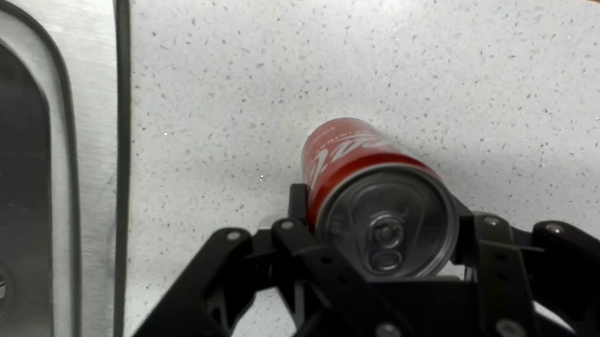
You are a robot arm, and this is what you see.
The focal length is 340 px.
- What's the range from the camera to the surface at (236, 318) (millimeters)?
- 115 millimeters.
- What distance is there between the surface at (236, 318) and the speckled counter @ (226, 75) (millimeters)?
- 146 millimeters.
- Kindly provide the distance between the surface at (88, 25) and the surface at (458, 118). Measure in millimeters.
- 232 millimeters.
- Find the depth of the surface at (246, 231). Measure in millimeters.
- 120 millimeters.
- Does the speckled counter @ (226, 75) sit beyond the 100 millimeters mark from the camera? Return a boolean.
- True
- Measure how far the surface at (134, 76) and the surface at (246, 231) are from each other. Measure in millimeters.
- 144 millimeters.
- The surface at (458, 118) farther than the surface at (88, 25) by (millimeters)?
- 33 millimeters.
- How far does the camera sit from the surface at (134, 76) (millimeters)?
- 208 millimeters.
